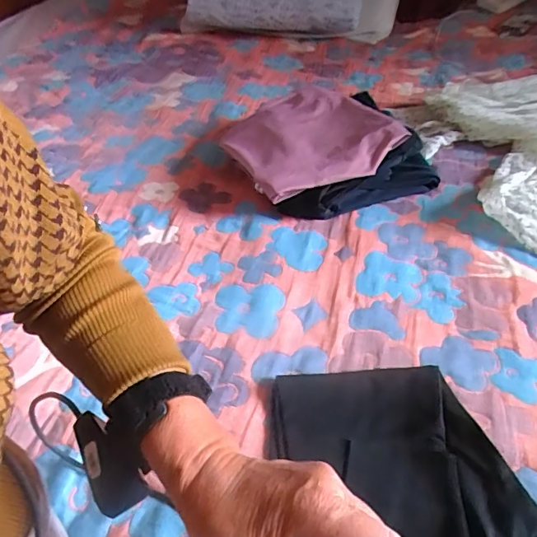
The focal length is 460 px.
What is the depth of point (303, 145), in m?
0.759
